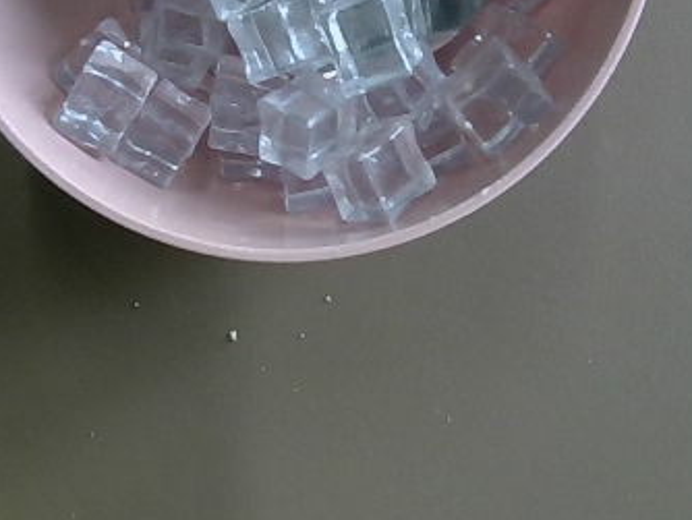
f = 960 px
[request] Straight-line distance, the surface at (413, 446) to the surface at (562, 489) in cm? Number only.
[reply] 5.6
[request] What's farther from the viewpoint: the surface at (59, 175) or the surface at (589, 257)?
[reply] surface at (589, 257)
[request] Tell me the distance from the viewpoint to the surface at (40, 336). [cm] Number only.
[reply] 35.5
[request] Taking 50 cm as the threshold, is the surface at (48, 63) beyond it from the camera? (Y/N)
[reply] N
[request] What's the depth of the surface at (413, 446) in this frame in cm? Number only.
[reply] 35.7
